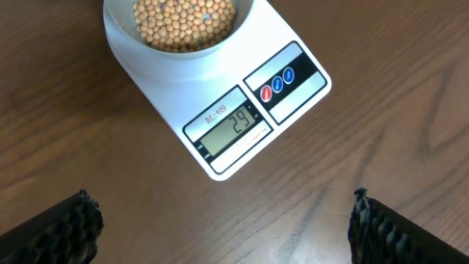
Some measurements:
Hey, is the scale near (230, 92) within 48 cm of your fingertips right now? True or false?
true
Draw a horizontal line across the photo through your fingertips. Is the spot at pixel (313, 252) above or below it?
below
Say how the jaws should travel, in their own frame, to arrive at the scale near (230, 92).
0.3 cm right; 4.8 cm down; 19.9 cm forward
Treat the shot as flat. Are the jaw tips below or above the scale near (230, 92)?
below
